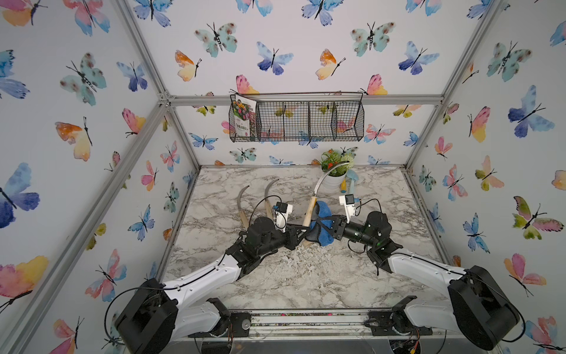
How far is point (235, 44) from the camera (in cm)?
81.3
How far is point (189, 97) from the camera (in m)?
0.953
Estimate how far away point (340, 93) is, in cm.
95.7
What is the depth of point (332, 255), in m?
0.916
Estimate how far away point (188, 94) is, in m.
0.948
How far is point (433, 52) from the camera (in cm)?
83.6
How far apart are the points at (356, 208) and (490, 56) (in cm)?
67.3
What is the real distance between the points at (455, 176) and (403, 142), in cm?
32.0
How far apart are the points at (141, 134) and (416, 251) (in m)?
1.162
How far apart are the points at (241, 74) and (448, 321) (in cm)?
102.6
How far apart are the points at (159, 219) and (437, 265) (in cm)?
97.5
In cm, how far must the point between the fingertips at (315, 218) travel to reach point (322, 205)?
5.0
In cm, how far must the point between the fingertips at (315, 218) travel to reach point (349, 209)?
11.9
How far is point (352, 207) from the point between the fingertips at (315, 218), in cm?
12.8
